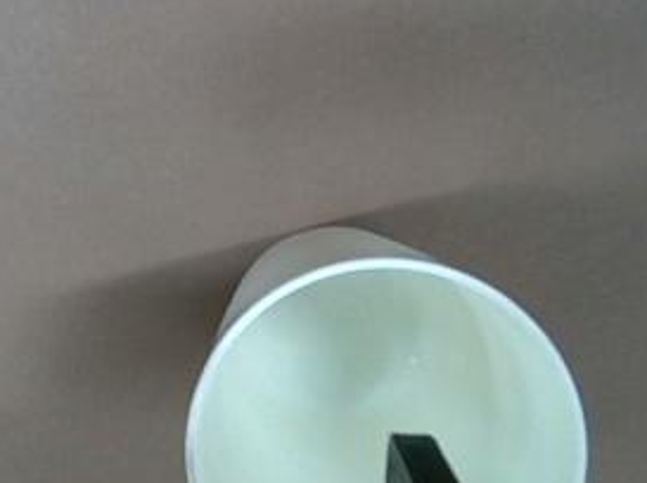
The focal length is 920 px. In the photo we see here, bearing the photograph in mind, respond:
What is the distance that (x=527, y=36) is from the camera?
0.838 feet

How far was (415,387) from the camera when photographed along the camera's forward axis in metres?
0.263

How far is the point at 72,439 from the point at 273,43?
12.7cm

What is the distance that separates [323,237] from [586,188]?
0.080m

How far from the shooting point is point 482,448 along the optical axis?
0.761ft

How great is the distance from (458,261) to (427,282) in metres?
0.015

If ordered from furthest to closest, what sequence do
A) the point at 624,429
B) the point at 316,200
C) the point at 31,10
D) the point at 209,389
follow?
the point at 624,429 → the point at 316,200 → the point at 31,10 → the point at 209,389

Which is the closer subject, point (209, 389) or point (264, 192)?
point (209, 389)

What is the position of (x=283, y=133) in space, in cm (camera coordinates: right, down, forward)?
(-1.1, -3.0, 25.3)

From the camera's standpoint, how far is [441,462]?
0.486ft

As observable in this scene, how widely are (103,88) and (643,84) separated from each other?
5.79 inches

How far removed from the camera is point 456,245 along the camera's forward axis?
26.6cm

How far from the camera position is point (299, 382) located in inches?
10.48

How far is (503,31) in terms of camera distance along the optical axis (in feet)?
0.835

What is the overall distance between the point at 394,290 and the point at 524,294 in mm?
37

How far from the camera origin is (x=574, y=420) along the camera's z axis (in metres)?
0.191

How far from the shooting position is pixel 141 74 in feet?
0.804

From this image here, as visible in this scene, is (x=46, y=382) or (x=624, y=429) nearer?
(x=46, y=382)

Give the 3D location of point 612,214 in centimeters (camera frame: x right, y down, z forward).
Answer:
(7.8, -0.8, 26.9)

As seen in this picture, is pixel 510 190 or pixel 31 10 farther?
pixel 510 190

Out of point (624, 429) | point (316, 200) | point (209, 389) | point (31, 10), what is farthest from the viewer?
point (624, 429)

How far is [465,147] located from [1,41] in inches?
5.16

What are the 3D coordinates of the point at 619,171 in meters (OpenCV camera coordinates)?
(0.080, -0.020, 0.267)
